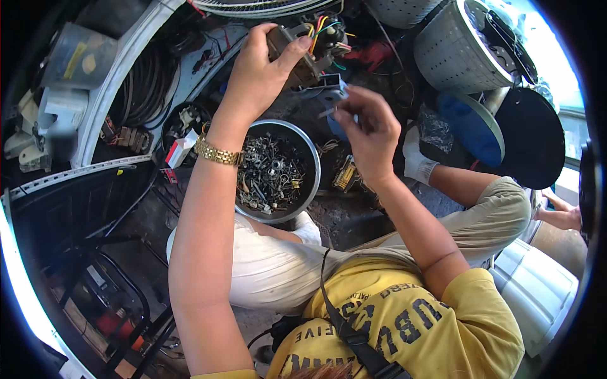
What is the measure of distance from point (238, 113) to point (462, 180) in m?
0.507

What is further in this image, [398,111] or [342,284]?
[398,111]

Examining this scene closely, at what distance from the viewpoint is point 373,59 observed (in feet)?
1.595

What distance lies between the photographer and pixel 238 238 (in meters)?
0.270

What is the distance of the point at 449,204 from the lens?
24.44 inches

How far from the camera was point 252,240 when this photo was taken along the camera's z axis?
0.927 feet

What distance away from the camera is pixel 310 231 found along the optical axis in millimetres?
549

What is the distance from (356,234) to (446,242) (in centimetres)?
45.2

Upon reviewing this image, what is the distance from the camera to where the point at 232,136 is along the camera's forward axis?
17.3cm

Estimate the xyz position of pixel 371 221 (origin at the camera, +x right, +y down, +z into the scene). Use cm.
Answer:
(27.3, 11.3, 67.1)

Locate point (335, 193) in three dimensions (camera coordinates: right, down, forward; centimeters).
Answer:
(13.1, 1.2, 63.8)

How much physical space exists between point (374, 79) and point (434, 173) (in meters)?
0.363

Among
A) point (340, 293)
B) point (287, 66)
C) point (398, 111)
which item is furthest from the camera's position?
point (398, 111)

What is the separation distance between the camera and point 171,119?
0.528m

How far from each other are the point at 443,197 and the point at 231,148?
790 mm

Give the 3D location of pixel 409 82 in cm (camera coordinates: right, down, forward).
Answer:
(39.4, -37.4, 51.8)

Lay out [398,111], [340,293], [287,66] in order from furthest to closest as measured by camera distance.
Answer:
[398,111]
[340,293]
[287,66]

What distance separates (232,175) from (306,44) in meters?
0.162

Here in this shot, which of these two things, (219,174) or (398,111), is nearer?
(219,174)

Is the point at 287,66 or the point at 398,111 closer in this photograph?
the point at 287,66

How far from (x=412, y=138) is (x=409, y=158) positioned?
0.248ft

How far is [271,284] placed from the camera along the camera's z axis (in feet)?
0.969

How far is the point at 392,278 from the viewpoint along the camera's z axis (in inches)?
10.94
